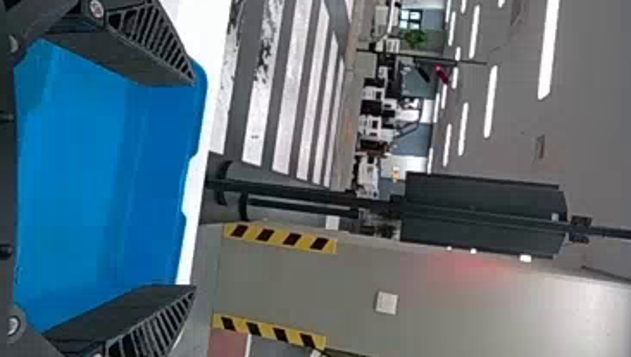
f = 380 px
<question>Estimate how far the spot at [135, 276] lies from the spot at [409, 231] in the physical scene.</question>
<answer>About 5 ft.</answer>
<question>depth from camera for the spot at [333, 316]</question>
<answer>About 8 ft.</answer>
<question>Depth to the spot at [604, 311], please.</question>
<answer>About 7 ft.</answer>
